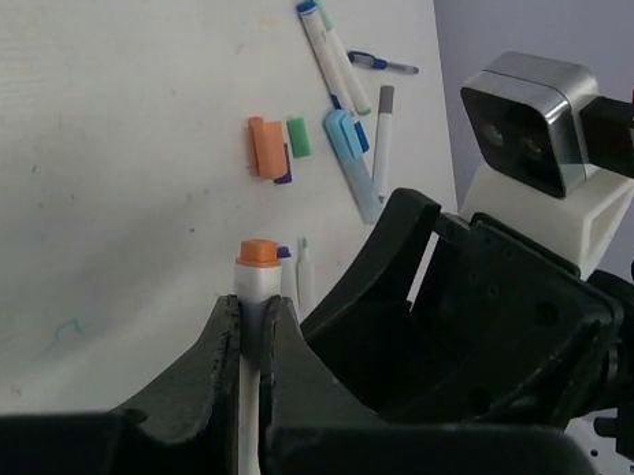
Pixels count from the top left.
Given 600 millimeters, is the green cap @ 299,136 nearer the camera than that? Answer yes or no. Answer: yes
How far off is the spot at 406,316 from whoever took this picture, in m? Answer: Somewhere near 0.221 meters.
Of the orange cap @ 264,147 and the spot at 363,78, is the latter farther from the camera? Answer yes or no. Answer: yes
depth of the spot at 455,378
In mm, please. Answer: Roughly 171 millimeters from the viewpoint.
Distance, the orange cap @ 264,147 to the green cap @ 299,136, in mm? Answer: It's about 52 millimeters.
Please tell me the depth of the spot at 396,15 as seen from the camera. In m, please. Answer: It's roughly 0.569 meters from the lens.
